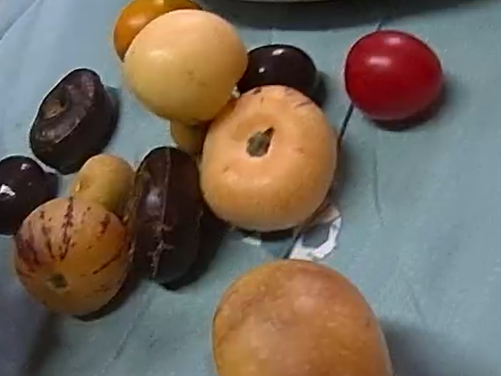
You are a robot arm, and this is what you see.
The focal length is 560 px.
**Question:** In the camera image, is the tan round fruit @ (270, 153) up or down from the tan oval fruit @ (300, 352)?
**Answer:** up

**Question:** If the robot picked up the tan oval fruit @ (300, 352) and set it down at the tan round fruit @ (270, 153), would the object move farther from the camera or closer to the camera?
**Answer:** farther

**Question:** Does the tan round fruit @ (270, 153) measure under 0.065 m across? Write 1 for yes and 0 for no.
**Answer:** 1

